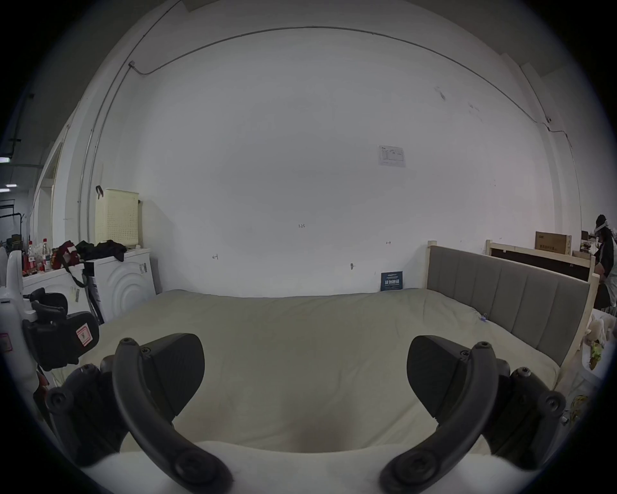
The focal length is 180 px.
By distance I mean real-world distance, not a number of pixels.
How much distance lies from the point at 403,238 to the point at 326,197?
625 mm

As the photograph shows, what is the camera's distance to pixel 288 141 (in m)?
1.139

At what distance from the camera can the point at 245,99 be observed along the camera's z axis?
1.092 m

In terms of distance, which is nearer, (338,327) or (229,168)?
(338,327)

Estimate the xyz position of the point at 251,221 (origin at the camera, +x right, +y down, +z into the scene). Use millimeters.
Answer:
(-389, -178, 1196)

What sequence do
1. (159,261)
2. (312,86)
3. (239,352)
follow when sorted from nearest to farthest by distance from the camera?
(239,352) → (312,86) → (159,261)

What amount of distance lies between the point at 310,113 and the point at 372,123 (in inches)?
18.38

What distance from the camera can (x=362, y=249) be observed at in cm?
121.8

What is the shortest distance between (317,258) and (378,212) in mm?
533

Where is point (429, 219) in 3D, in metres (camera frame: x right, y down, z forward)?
(0.931, -0.214, 1.196)

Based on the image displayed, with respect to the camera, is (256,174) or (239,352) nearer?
(239,352)

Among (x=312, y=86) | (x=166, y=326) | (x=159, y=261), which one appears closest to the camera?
(x=166, y=326)

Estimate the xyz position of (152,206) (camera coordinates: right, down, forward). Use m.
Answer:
(-1.358, -0.353, 1.178)

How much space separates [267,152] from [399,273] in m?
1.286

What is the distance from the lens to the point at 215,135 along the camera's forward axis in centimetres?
112.6

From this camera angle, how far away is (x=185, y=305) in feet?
3.039

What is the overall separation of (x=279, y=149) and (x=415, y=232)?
1149 millimetres

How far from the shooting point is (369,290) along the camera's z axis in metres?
1.247

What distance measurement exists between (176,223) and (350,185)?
1.349 m

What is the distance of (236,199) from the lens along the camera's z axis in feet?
3.873

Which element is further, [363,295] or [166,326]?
[363,295]

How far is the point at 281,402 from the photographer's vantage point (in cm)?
36.5

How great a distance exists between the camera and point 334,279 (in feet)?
4.055
